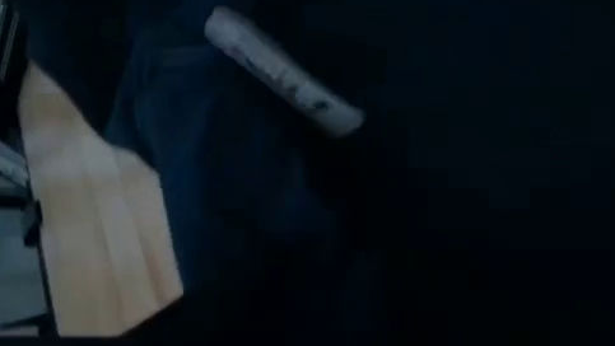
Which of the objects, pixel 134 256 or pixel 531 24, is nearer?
pixel 531 24

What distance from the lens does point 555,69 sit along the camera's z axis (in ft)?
0.345

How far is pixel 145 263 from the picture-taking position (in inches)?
9.82

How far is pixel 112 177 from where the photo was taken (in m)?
0.284

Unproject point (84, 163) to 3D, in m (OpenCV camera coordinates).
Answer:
(-0.181, -0.008, 0.325)

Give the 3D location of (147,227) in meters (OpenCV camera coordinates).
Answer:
(-0.099, 0.033, 0.249)

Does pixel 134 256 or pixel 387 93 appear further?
pixel 134 256

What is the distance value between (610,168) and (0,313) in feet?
7.318

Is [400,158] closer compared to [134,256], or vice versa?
[400,158]

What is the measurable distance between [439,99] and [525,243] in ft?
0.150

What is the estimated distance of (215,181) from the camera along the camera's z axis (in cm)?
12.5

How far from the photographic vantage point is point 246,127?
0.423ft

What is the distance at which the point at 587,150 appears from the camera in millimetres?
100

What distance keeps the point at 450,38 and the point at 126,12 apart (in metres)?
0.139

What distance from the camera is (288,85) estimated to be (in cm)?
13.2

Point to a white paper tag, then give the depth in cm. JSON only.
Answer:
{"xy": [283, 71], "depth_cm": 13.2}

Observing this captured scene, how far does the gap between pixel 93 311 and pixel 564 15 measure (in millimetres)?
341

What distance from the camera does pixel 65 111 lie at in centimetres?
35.7
